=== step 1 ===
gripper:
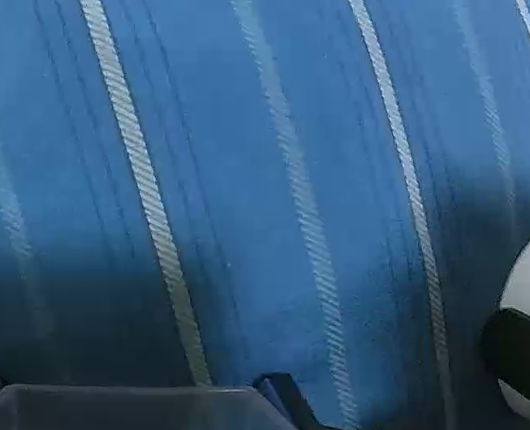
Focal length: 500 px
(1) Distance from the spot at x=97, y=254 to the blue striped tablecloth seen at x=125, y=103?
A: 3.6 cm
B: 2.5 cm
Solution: A
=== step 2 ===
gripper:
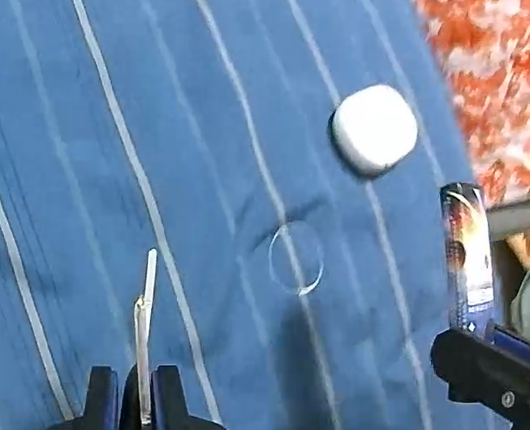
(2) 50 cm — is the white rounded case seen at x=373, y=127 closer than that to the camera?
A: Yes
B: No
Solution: A
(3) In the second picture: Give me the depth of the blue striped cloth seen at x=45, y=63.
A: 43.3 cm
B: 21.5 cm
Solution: B
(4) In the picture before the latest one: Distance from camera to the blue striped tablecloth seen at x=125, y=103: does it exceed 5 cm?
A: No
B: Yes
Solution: B
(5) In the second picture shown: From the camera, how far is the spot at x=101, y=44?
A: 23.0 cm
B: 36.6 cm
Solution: A
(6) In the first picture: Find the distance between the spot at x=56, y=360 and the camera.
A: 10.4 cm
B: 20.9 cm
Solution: A
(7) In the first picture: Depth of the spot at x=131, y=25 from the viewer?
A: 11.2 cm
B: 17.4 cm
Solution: A
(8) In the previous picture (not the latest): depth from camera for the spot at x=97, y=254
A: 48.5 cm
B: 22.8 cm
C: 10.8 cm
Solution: C
